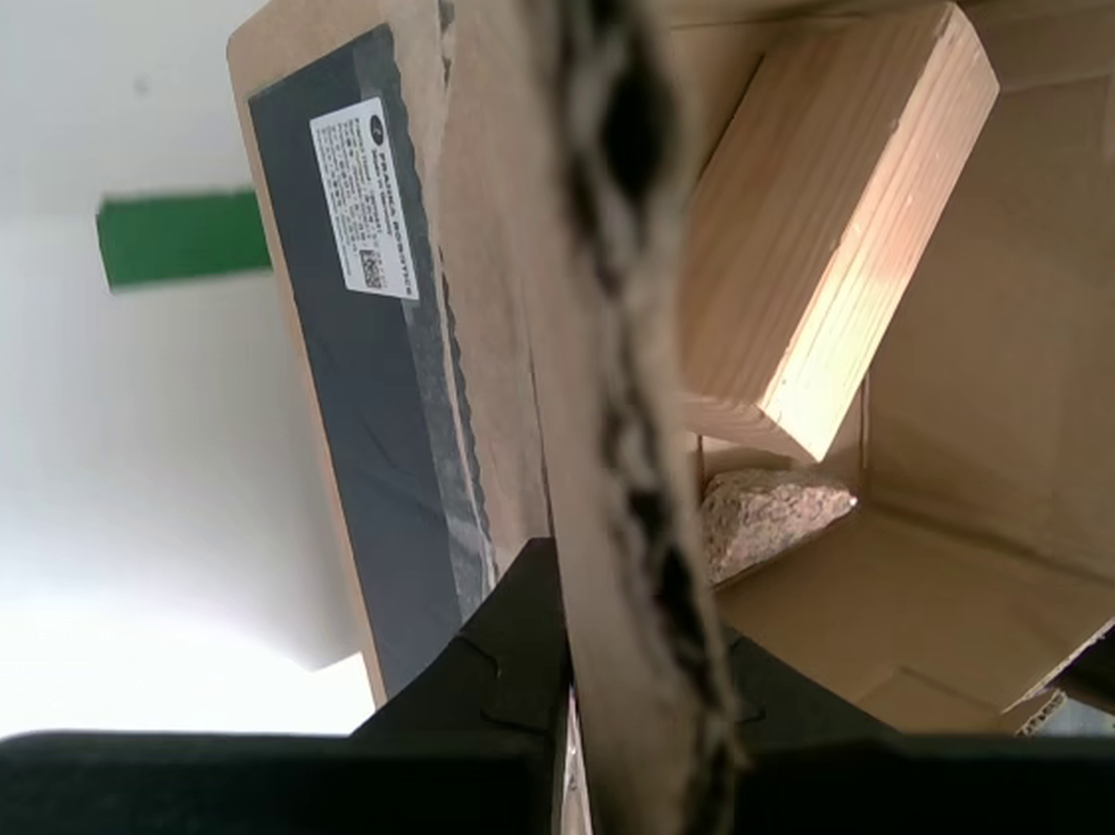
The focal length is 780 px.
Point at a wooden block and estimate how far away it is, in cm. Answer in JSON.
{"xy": [840, 159], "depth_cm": 20.2}
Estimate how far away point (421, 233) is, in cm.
11.4
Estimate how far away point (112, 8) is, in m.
0.158
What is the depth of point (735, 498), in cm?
25.5
